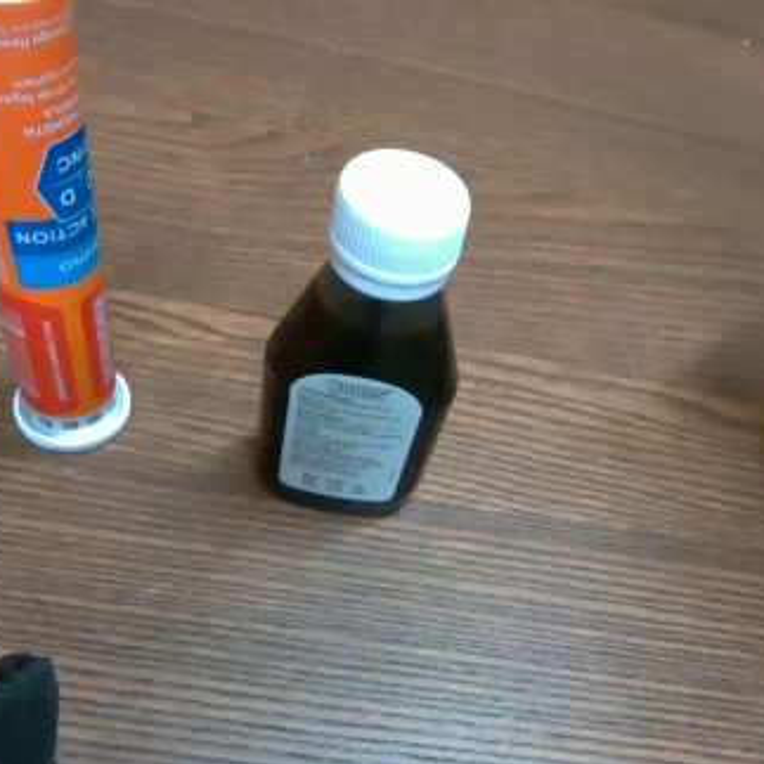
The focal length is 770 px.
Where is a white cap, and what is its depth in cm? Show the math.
Pixel: (400, 216)
Endpoints: (381, 296), (414, 153)
Apparent span = √((414 - 381)² + (296 - 153)²) = 147 px
Real span ≈ 3.3 cm
Distance from the camera = focal length × real span / apparent span = 770 × 3.3 / 147 = 17.3 cm
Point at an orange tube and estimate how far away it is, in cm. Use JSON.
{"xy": [1, 43], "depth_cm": 13.9}
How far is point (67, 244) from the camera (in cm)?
17.9
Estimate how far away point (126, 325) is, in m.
0.269
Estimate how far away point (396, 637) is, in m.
0.222
